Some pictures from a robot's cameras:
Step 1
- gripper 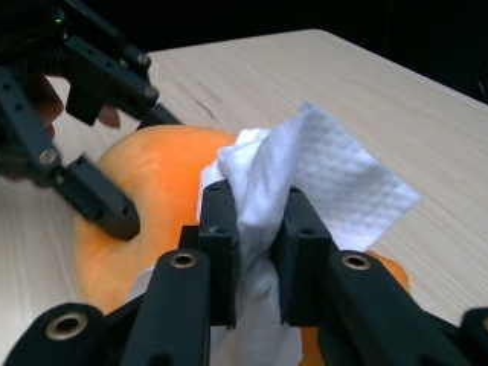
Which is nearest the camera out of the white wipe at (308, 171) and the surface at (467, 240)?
the white wipe at (308, 171)
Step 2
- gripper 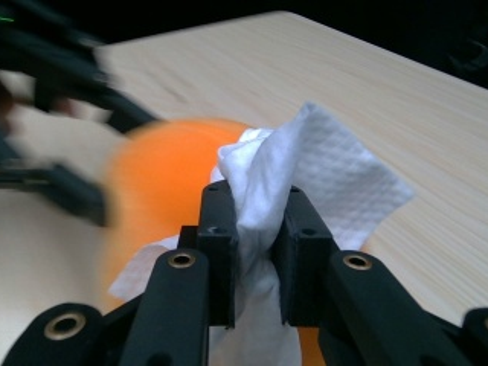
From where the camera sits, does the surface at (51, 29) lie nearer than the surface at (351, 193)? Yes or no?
no
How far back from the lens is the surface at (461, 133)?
roughly 36cm
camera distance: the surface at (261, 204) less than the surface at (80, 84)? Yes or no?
yes
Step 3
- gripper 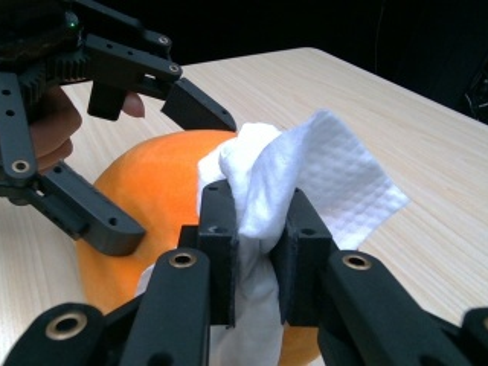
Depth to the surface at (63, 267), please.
roughly 22cm
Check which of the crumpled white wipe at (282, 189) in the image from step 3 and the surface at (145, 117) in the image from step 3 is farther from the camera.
the surface at (145, 117) in the image from step 3
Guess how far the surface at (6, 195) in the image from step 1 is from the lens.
roughly 25cm
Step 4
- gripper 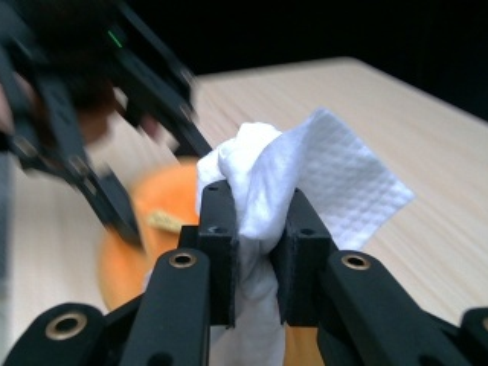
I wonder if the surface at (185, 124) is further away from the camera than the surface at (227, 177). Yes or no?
yes
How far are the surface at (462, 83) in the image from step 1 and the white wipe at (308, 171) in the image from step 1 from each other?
roughly 169cm
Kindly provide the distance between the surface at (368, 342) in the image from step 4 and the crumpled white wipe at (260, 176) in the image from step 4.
roughly 5cm
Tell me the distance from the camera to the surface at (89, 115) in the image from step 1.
roughly 19cm
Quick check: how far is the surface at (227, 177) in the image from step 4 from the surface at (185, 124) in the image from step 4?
roughly 9cm
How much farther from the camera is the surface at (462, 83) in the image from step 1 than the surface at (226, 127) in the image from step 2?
133cm
